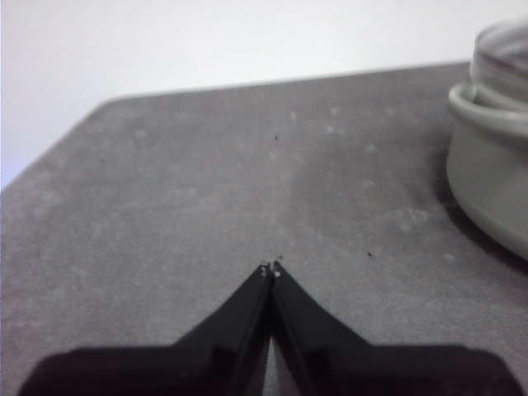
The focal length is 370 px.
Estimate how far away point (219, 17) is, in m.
0.691
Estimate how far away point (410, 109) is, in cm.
54.5
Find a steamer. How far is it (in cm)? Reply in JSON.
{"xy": [491, 176], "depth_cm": 26.1}
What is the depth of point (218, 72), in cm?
74.8
